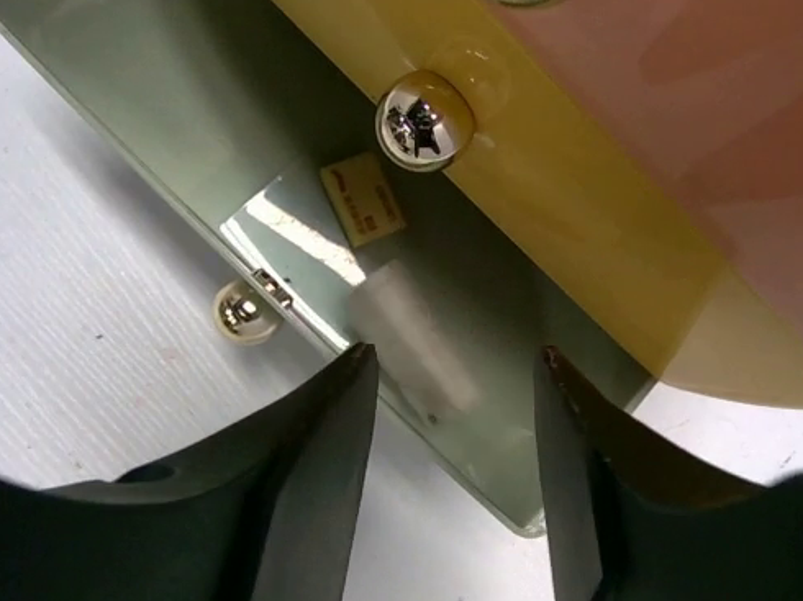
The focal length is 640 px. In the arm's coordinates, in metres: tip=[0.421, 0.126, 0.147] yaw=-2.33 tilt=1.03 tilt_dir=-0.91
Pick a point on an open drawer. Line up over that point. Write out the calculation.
Open drawer: pixel (135, 48)
Going straight down, the gripper lands at: (390, 362)
Gap right in the picture ≈ -0.092 m
Gap up in the picture ≈ 0.098 m
Picture right, in the arm's axes = (cos(yaw), sin(yaw)) = (cos(-2.33), sin(-2.33)) = (-0.688, -0.725)
Picture up, in the arm's axes = (-sin(yaw), cos(yaw)) = (0.725, -0.688)
Move = gap right × picture right + gap up × picture up = -0.092 × (-0.688, -0.725) + 0.098 × (0.725, -0.688) = (0.134, -0.001) m
Goal = tip + move = (0.421, 0.126) + (0.134, -0.001) = (0.555, 0.125) m
Distance to move = √(0.134² + (-0.001)²) = 0.134 m
Lined up to begin with (within 0.02 m)? 0.134 ≥ 0.02, so no
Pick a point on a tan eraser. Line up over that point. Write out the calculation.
Tan eraser: pixel (362, 197)
Going straight down, the gripper lands at: (390, 362)
Gap right in the picture ≈ -0.016 m
Gap up in the picture ≈ 0.062 m
Picture right, in the arm's axes = (cos(yaw), sin(yaw)) = (cos(-2.33), sin(-2.33)) = (-0.688, -0.725)
Picture up, in the arm's axes = (-sin(yaw), cos(yaw)) = (0.725, -0.688)
Move = gap right × picture right + gap up × picture up = -0.016 × (-0.688, -0.725) + 0.062 × (0.725, -0.688) = (0.056, -0.031) m
Goal = tip + move = (0.421, 0.126) + (0.056, -0.031) = (0.477, 0.095) m
Distance to move = √(0.056² + (-0.031)²) = 0.064 m
Lined up to begin with (within 0.02 m)? 0.064 ≥ 0.02, so no
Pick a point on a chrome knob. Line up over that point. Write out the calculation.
Chrome knob: pixel (425, 125)
Going straight down, the gripper lands at: (390, 362)
Gap right in the picture ≈ -0.009 m (as if seen from straight overhead; perspective puts the point's pixel right of the landing spot)
Gap up in the picture ≈ 0.050 m
Picture right, in the arm's axes = (cos(yaw), sin(yaw)) = (cos(-2.33), sin(-2.33)) = (-0.688, -0.725)
Picture up, in the arm's axes = (-sin(yaw), cos(yaw)) = (0.725, -0.688)
Move = gap right × picture right + gap up × picture up = -0.009 × (-0.688, -0.725) + 0.050 × (0.725, -0.688) = (0.042, -0.028) m
Goal = tip + move = (0.421, 0.126) + (0.042, -0.028) = (0.463, 0.098) m
Distance to move = √(0.042² + (-0.028)²) = 0.050 m
Lined up to begin with (within 0.02 m)? 0.050 ≥ 0.02, so no
